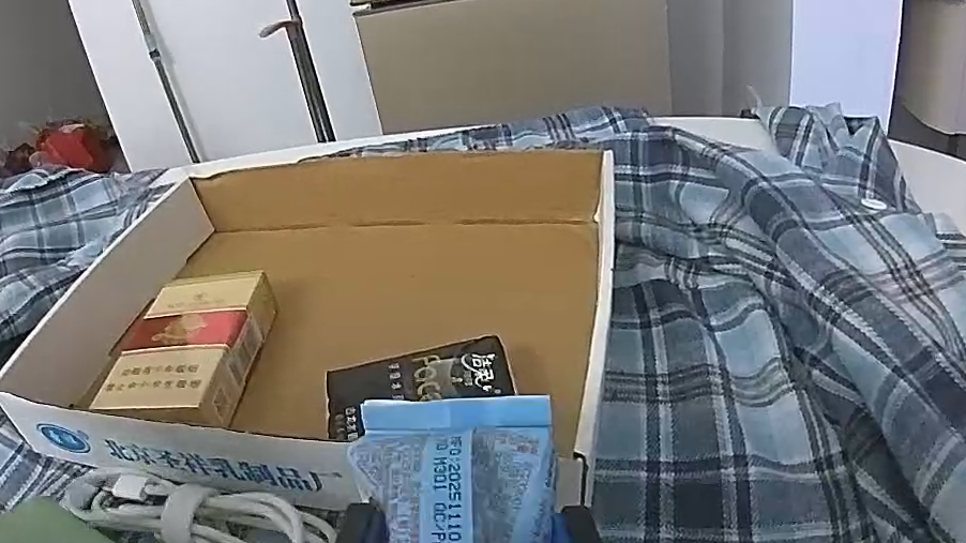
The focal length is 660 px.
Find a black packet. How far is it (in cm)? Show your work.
Position in the image: (425, 373)
Opposite edges: (328, 410), (507, 357)
Size in the image = sqrt((507 - 328)**2 + (410 - 357)**2) = 187 px
Real size ~ 6.4 cm
Depth = focal length * real size / size in the image = 660 * 6.4 / 187 = 22.6 cm
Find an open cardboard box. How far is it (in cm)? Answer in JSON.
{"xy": [602, 282], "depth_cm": 22.0}
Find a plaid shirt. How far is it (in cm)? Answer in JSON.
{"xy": [838, 496], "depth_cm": 18.5}
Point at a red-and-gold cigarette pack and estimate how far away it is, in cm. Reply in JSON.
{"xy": [190, 351], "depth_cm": 25.3}
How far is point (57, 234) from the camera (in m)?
0.41
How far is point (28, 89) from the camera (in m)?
2.55
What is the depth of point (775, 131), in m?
0.37
